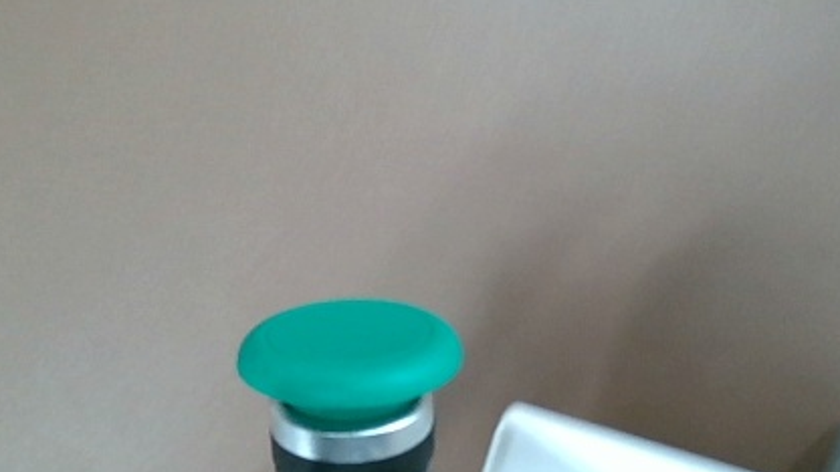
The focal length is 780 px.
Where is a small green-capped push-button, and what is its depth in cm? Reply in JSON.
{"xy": [348, 364], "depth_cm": 13.0}
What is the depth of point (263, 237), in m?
0.362
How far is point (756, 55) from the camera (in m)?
0.299
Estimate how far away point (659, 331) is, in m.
0.339
